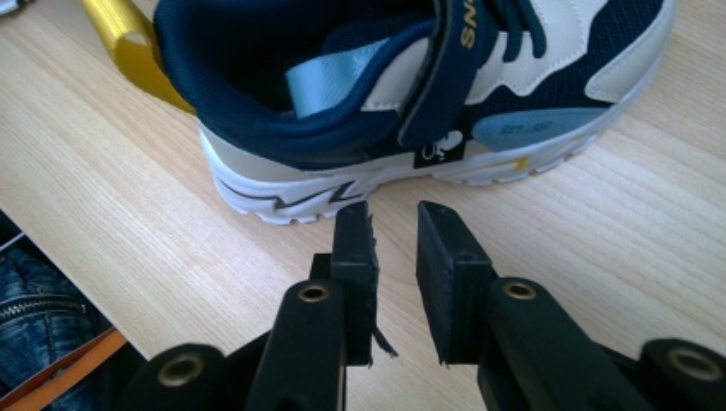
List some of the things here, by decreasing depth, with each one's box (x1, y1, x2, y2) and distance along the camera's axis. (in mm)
blue denim jeans: [0, 245, 108, 411]; 207 mm
navy and white sneaker: [154, 0, 675, 224]; 143 mm
yellow plastic object: [84, 0, 195, 115]; 100 mm

